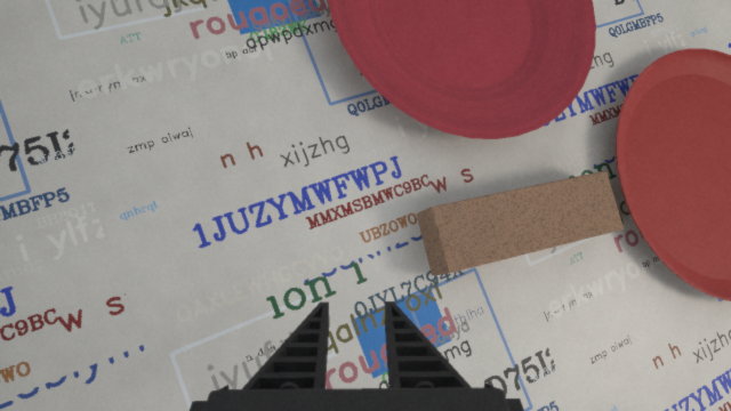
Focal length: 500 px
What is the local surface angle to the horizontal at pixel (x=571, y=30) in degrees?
24 degrees.
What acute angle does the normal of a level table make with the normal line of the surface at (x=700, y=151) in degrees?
0 degrees.
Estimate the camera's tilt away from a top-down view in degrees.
18 degrees.
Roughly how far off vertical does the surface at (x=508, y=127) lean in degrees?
67 degrees.
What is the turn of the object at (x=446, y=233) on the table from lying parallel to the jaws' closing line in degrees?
13 degrees.
